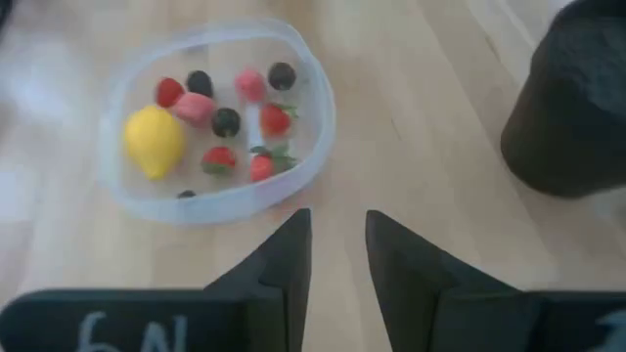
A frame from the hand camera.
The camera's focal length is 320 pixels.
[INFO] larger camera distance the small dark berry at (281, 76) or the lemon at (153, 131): The small dark berry
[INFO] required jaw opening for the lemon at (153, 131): 0.04 m
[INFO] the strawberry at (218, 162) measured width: 0.03 m
